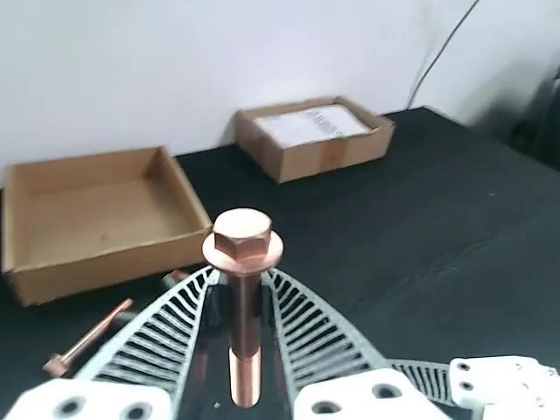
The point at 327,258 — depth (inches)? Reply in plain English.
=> Its depth is about 16.0 in.
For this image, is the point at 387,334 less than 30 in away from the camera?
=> Yep
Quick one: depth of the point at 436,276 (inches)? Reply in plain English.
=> 16.0 in, roughly.
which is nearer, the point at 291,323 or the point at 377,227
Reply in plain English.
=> The point at 291,323 is in front.
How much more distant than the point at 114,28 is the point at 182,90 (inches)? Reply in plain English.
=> It's 3.2 in deeper.
